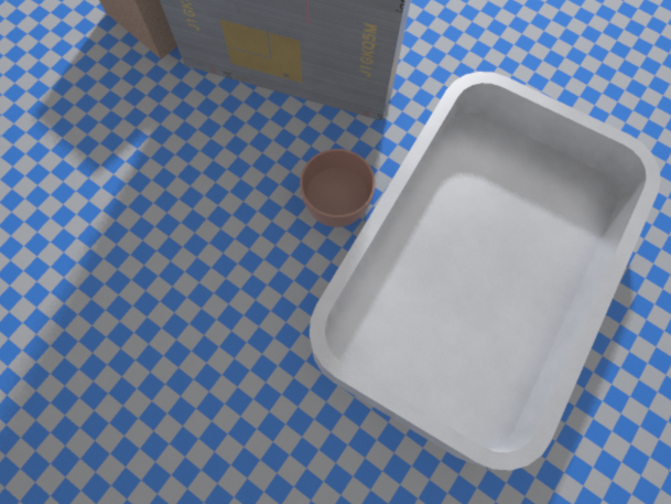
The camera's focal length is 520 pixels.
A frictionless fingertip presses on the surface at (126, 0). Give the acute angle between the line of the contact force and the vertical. Approx. 90°.
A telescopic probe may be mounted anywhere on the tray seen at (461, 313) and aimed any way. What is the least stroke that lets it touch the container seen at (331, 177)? Approx. 0.8 cm.
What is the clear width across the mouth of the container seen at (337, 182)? Approx. 4.8 cm.
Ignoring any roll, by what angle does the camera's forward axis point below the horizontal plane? Approx. 72°.
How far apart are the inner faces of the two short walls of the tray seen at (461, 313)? Approx. 21.5 cm.
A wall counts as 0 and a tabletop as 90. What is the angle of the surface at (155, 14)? Approx. 0°.
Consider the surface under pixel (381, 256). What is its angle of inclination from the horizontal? Approx. 0°.
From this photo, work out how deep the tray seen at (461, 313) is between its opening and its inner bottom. Approx. 3.6 cm.
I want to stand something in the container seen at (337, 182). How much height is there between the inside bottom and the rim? Approx. 2.1 cm.
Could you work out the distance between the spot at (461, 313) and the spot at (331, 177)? Approx. 13.2 cm.
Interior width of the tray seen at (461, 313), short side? Approx. 13.1 cm.
